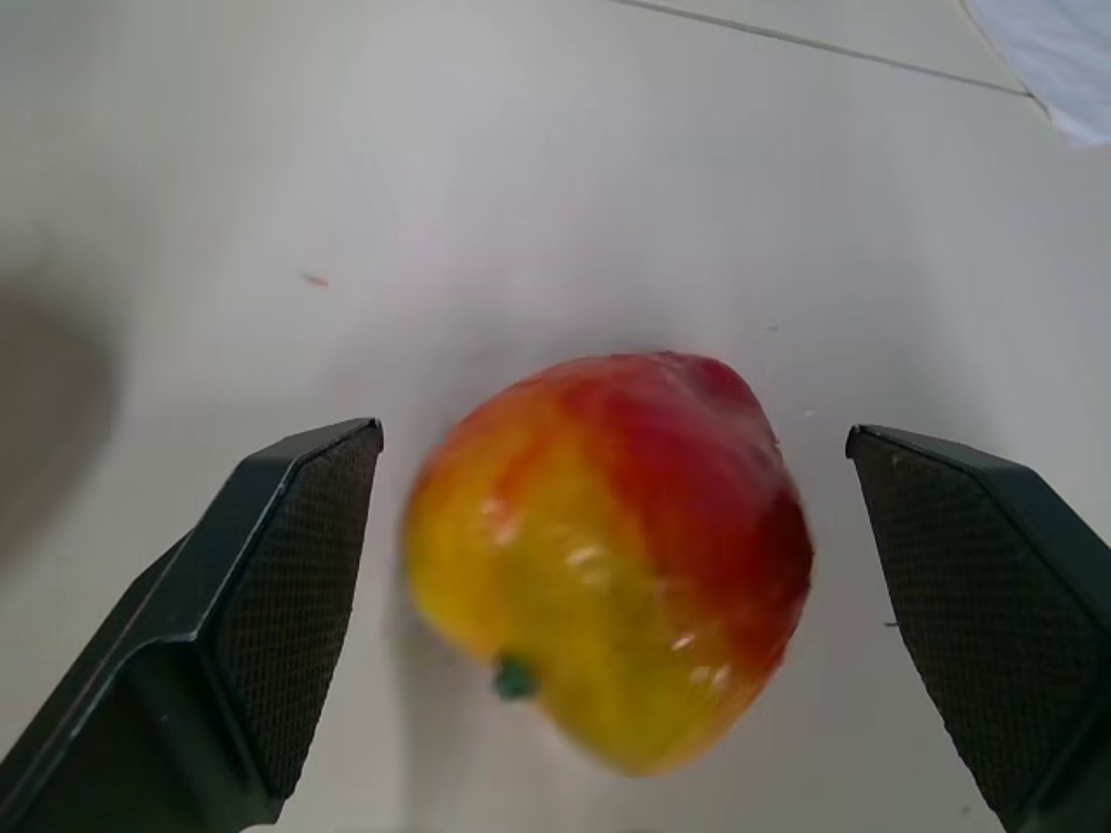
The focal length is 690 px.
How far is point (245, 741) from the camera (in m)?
0.062
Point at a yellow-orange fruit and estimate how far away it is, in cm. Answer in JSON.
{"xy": [611, 552], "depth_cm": 7.8}
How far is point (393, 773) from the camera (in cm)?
9.8
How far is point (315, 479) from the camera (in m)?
0.077
